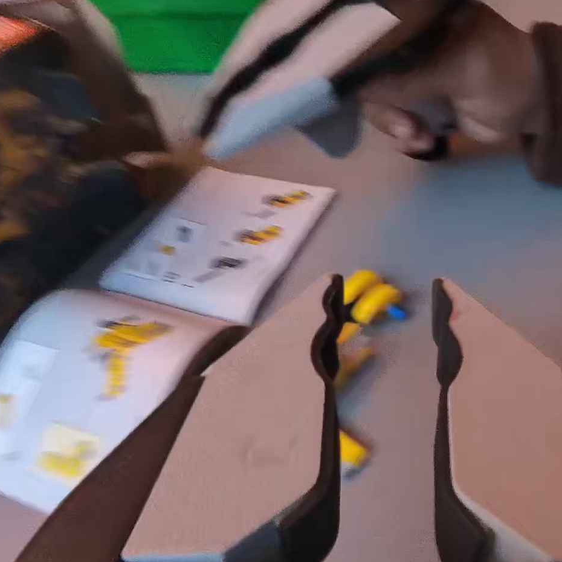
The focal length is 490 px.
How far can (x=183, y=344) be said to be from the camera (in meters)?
0.249

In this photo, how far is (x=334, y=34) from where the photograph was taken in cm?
22.8

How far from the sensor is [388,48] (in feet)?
0.694

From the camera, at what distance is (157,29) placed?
1.564 ft

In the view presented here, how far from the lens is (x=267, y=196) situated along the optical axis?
0.351 m

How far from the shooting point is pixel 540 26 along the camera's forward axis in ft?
0.846

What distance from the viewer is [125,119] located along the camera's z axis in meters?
0.357

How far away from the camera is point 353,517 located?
194mm

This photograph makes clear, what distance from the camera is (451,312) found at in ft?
0.351
